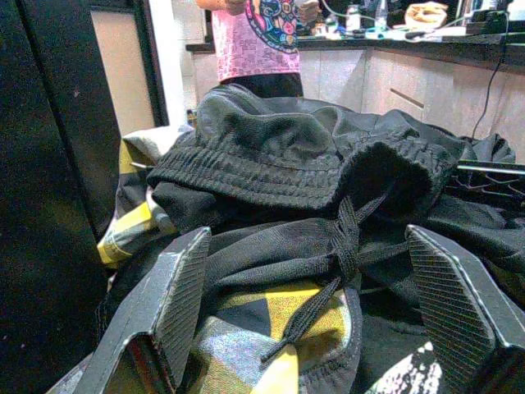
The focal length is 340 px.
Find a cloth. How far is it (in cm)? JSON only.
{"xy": [256, 41], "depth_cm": 107.5}
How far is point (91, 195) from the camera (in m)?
0.322
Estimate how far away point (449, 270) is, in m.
0.082
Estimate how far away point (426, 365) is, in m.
0.147
